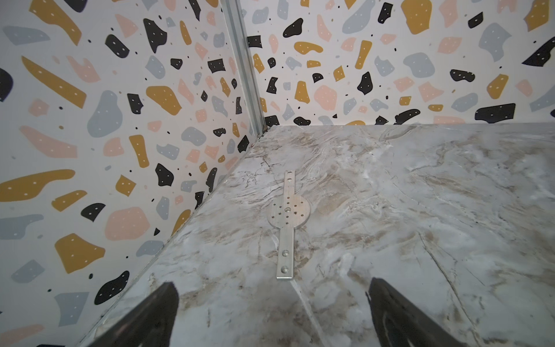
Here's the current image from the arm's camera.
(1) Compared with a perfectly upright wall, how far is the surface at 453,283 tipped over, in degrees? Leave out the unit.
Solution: 90
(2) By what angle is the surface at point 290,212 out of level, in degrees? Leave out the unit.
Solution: 1
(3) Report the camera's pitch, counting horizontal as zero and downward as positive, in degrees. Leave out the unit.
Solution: 34
